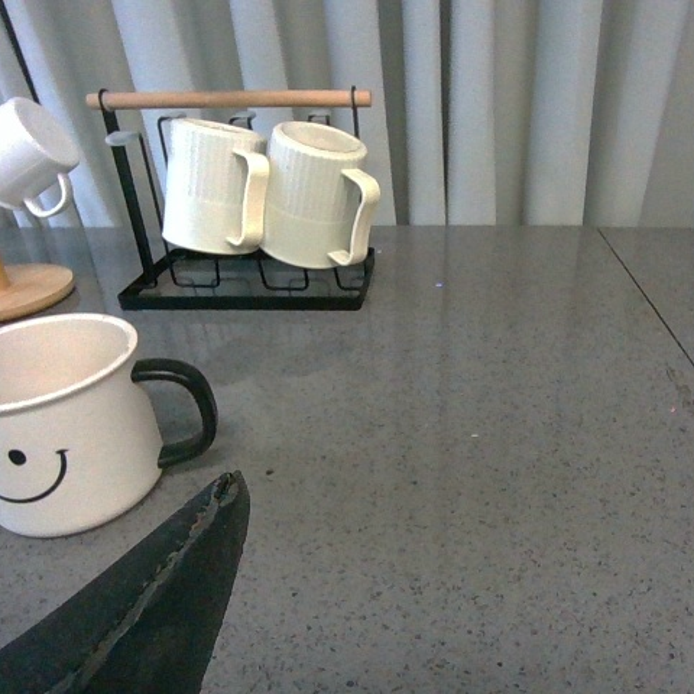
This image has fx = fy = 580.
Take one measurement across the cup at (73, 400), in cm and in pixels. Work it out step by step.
Real span ≈ 11.6 cm
Endpoints: (36, 318), (124, 510)
Apparent span = sqrt((124 - 36)^2 + (510 - 318)^2) = 211 px
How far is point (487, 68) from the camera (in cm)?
64.4
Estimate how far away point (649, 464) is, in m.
0.34
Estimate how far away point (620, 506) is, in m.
0.31
